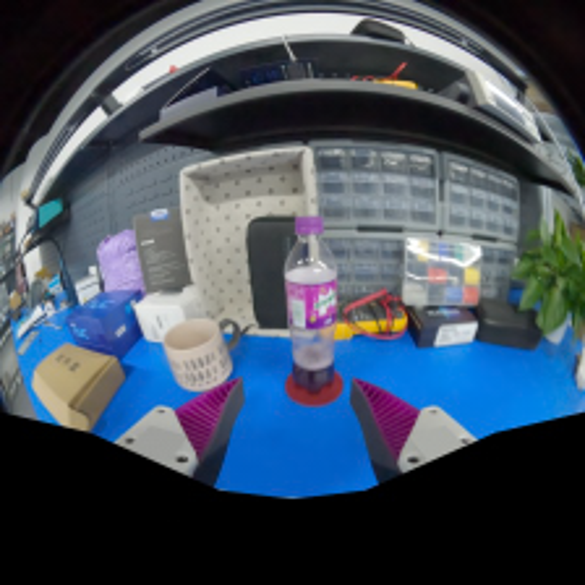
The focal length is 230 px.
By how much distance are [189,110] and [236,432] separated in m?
0.498

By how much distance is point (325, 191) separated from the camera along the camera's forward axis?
0.421m

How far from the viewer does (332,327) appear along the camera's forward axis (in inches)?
10.45

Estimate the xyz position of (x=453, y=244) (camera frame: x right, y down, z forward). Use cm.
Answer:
(32.6, -9.7, 37.4)

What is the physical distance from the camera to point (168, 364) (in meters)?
0.375

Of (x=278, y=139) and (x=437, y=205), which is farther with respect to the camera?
(x=278, y=139)

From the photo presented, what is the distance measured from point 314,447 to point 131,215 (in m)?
0.922

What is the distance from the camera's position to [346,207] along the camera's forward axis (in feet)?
1.401

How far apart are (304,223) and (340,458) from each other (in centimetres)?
26.5

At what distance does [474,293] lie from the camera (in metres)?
0.374

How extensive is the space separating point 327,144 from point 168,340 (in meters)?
0.454

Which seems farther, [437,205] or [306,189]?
[437,205]

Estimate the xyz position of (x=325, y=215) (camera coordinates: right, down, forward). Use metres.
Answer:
(0.064, -0.153, 0.440)

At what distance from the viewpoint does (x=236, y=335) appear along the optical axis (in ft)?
1.298

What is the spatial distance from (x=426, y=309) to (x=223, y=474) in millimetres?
442

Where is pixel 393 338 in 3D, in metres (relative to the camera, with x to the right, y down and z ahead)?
(0.184, 0.086, 0.388)

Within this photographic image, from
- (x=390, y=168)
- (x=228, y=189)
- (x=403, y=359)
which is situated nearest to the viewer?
(x=403, y=359)

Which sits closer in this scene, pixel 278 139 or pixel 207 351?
pixel 207 351

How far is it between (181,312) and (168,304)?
3.7 centimetres

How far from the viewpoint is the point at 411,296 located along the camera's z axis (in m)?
0.413

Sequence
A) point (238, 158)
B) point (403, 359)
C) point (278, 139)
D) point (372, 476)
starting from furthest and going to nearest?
point (278, 139)
point (403, 359)
point (238, 158)
point (372, 476)

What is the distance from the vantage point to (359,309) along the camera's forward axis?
444 millimetres

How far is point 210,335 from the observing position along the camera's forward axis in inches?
14.30
